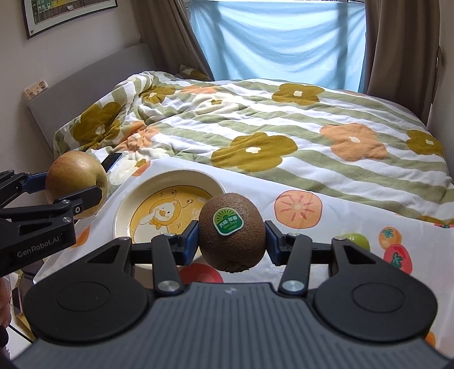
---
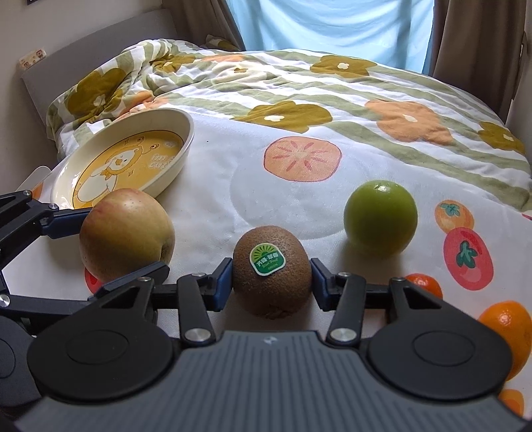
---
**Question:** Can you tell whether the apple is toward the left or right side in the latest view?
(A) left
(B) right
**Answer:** (A)

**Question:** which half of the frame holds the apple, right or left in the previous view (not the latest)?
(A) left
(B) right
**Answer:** (A)

